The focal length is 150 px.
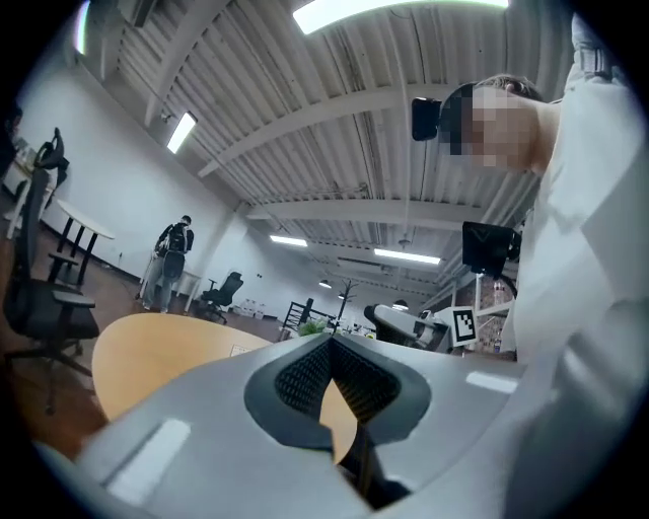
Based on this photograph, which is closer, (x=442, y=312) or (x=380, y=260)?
(x=442, y=312)

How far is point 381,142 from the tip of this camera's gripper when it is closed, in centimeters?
210.8

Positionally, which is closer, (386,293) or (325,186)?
(325,186)

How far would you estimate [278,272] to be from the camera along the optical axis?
17.426ft

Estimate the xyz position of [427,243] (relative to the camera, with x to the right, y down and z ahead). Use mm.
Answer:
(2172, -297, 2921)

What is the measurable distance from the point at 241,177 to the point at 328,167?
2.12 m

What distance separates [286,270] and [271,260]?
2.216 feet

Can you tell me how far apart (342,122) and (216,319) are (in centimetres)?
407.6

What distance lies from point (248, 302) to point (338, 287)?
2.89 metres

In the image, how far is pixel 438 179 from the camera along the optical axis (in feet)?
5.33

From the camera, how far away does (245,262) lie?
14.188 ft

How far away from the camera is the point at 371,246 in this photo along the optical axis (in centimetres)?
380.9

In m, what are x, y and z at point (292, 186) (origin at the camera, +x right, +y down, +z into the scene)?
(-0.653, -1.414, 2.817)

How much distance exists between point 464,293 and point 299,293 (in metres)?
5.03

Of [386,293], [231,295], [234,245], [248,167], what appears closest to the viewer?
[248,167]

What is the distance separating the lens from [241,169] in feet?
8.93

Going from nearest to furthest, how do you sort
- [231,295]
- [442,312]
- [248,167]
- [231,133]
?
[442,312] → [231,133] → [248,167] → [231,295]

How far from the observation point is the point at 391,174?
6.203 ft

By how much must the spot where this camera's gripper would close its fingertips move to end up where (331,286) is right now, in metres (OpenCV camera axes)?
(0.170, 0.906, 4.931)

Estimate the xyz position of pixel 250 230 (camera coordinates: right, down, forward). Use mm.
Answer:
(-2284, -829, 4375)

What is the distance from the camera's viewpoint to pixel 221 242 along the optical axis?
346.7 cm

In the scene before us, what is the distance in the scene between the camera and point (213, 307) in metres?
2.92

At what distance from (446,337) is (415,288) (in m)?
4.93

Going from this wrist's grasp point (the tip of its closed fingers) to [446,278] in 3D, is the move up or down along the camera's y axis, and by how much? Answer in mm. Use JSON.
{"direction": "down", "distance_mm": 469}

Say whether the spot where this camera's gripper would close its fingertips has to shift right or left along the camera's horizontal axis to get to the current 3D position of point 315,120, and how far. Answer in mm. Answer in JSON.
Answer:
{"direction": "left", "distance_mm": 111}

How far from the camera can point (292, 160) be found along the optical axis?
221.7 cm

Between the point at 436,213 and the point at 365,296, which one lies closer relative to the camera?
the point at 436,213
